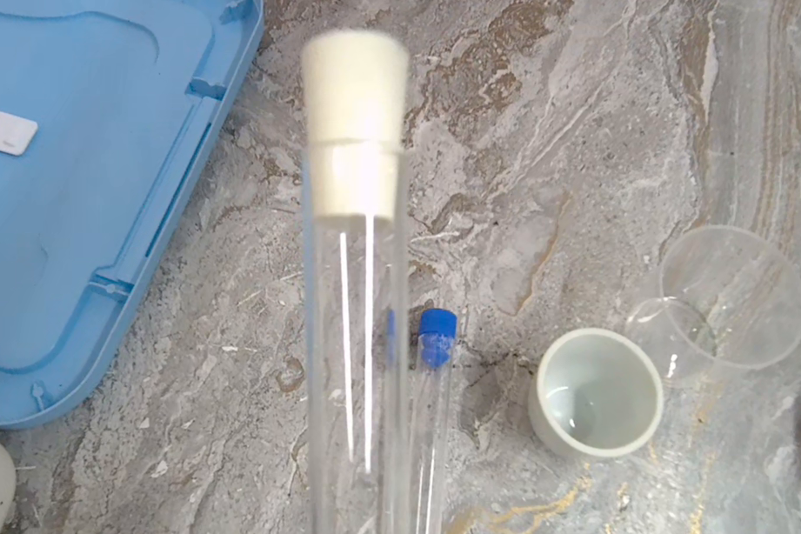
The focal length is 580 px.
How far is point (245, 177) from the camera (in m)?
0.280
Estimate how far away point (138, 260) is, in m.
0.257
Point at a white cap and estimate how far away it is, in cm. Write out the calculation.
Position in the image: (352, 60)
Opposite edges: (307, 124), (403, 124)
Size in the image = 403 - 307 = 96 px
Real size ≈ 1.3 cm
Distance from the camera = focal length * real size / size in the image = 580 * 1.3 / 96 = 7.9 cm
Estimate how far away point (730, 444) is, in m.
0.241
